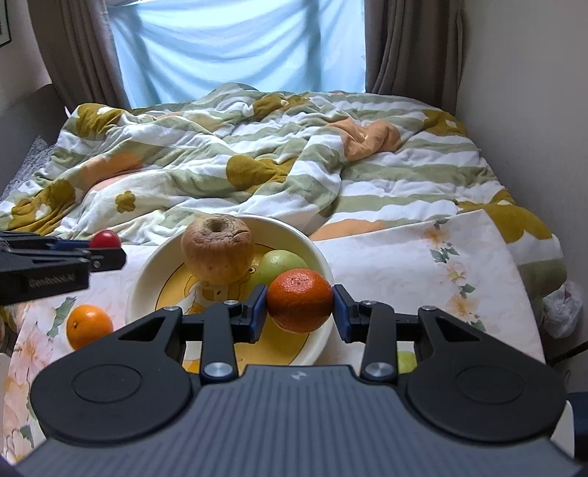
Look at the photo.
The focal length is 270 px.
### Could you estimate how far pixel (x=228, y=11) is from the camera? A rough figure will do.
99 cm

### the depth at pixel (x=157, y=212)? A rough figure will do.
64 cm

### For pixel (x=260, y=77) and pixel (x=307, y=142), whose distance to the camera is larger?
pixel (x=260, y=77)

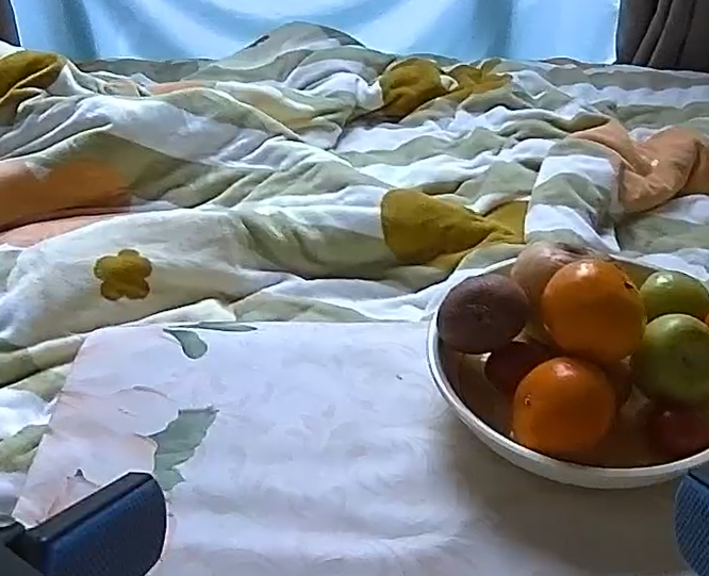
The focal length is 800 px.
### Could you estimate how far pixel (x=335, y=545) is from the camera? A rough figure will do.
38 cm

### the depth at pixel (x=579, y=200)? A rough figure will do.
91 cm

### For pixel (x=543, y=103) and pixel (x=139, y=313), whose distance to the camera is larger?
pixel (x=543, y=103)

